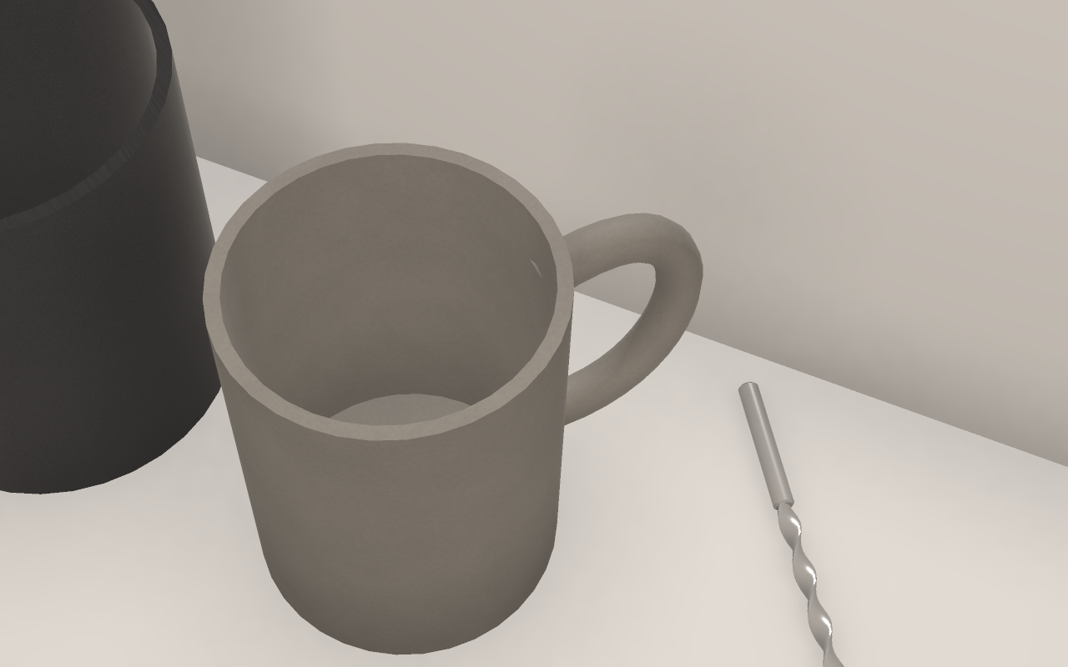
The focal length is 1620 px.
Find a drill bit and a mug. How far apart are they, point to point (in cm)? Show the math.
Drill bit: pixel (787, 516), depth ≈ 36.4 cm
Mug: pixel (411, 338), depth ≈ 36.1 cm
Offset in the image plane ≈ 9.3 cm
Depth offset = 36.4 - 36.1 = 0.3 cm
Total distance = √(offset in the image plane² + depth offset²) = √(9.3² + 0.3²) = 9.3 cm
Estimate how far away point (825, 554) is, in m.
0.363
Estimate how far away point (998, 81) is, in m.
0.297
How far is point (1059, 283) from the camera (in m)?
0.331
